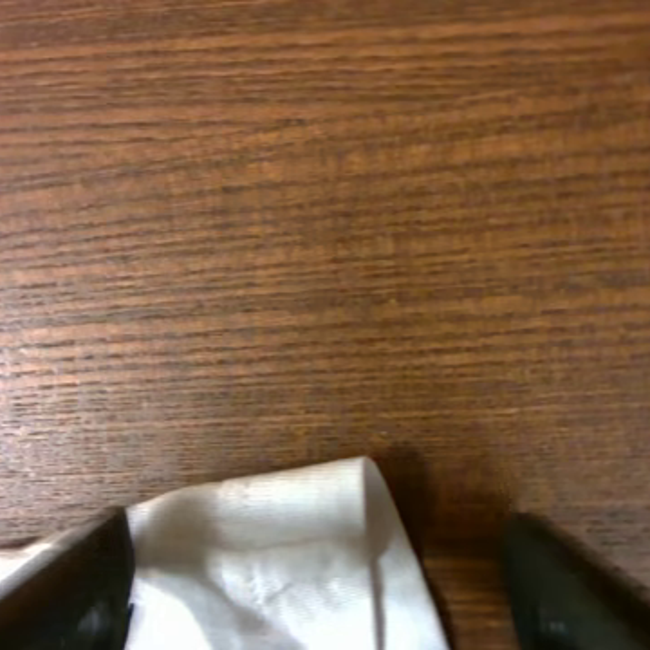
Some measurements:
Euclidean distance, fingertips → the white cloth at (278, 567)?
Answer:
Roughly 1.4 cm.
